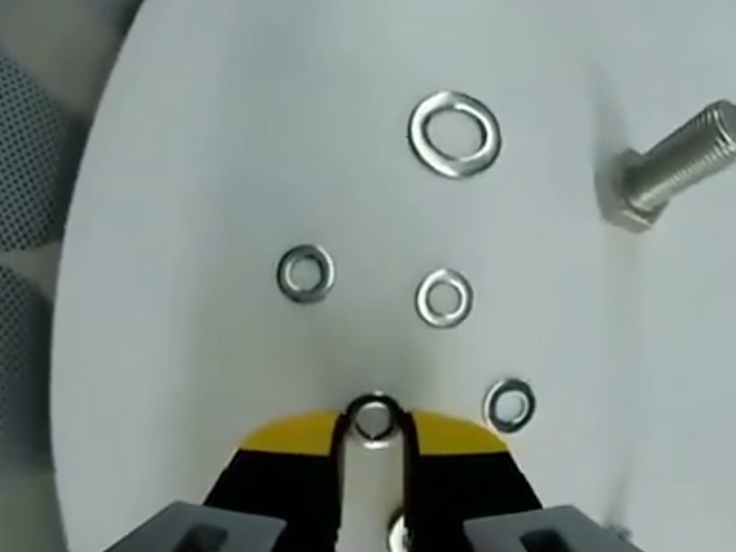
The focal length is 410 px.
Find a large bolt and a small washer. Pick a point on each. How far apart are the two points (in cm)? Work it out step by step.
Large bolt: at (643, 181), depth ≈ 11.6 cm
Small washer: at (307, 252), depth ≈ 13.3 cm
Gap across the image ≈ 11.8 cm
Depth gap = 13.3 − 11.6 = 1.7 cm
Distance = √(gap across the image² + depth gap²) = √(11.8² + 1.7²) = 11.9 cm
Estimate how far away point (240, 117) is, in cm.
14.5
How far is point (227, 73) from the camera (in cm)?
15.0
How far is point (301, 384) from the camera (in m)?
0.123
